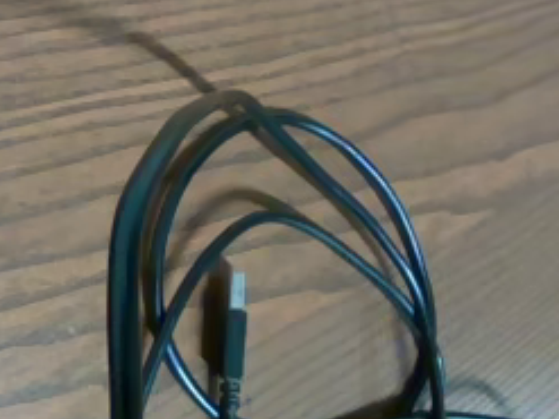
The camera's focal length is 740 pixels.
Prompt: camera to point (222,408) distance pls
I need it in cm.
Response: Roughly 23.0 cm from the viewpoint.

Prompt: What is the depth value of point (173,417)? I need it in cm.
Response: It's 22.4 cm away.

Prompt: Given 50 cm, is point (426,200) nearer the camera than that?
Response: yes

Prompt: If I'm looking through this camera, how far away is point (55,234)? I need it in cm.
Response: Its depth is about 20.4 cm.

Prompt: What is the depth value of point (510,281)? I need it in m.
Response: It's 0.356 m away.

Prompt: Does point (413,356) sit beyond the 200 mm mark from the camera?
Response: yes

